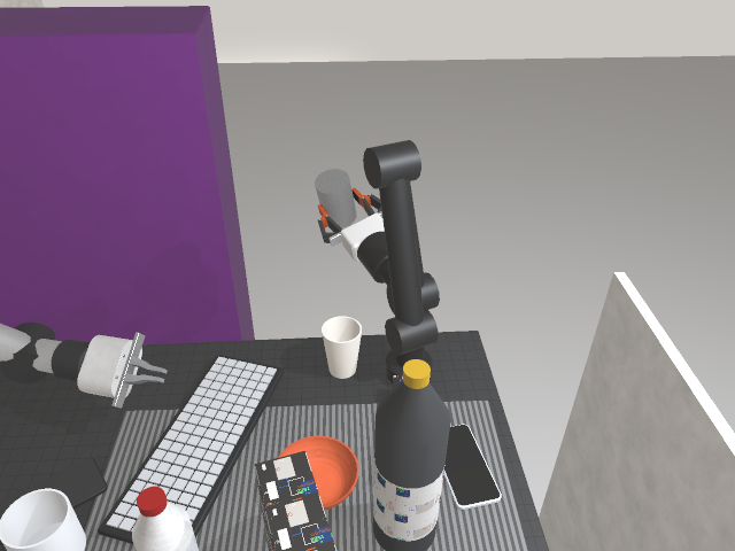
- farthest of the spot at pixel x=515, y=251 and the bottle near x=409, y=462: The spot at pixel x=515, y=251
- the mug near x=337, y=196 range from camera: 116.7 centimeters
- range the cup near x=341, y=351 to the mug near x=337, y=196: 30.3 centimeters
